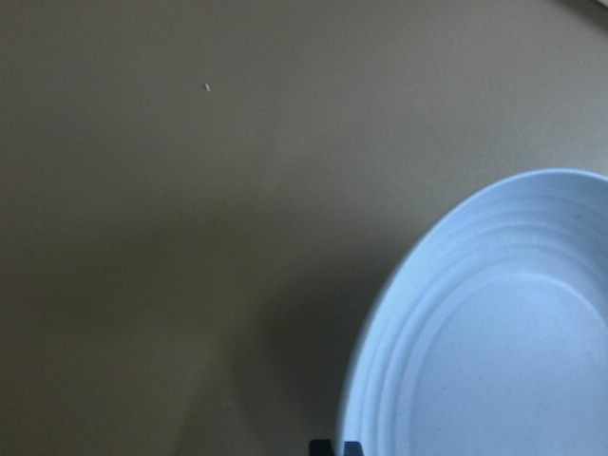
(1) Distance from the spot at (494, 339) to the spot at (366, 296)? Use m. Roughly is fine. Leave out the unit.
Solution: 0.06
(2) Range to the spot at (222, 425)? Use m. Roughly is fine. Leave out the unit.
Solution: 0.21
(3) From the camera, how far is the spot at (43, 100)? Use m. Roughly is fine. Leave out the unit.
Solution: 0.19
(4) Tell me the distance from the camera to the spot at (446, 304). Use m. Roughly is fine. Leave out the unit.
Solution: 0.20
